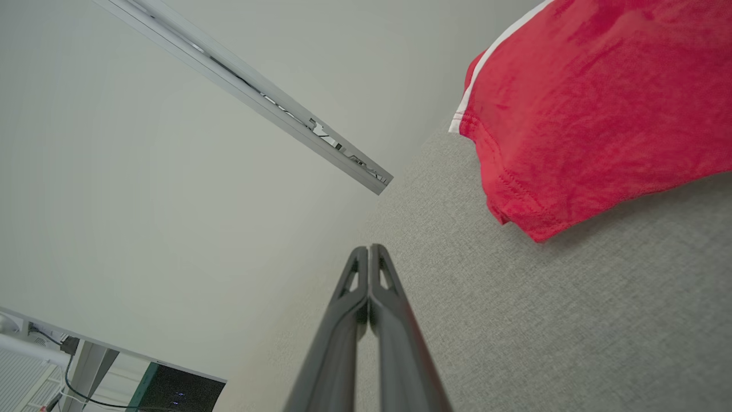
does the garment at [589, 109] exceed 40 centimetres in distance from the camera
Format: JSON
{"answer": false}

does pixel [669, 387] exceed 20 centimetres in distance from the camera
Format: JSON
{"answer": false}

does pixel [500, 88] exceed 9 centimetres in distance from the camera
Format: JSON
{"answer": true}

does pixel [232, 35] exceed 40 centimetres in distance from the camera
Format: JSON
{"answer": true}

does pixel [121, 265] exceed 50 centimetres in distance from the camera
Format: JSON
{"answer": true}

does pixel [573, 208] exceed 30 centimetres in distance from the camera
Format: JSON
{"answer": false}

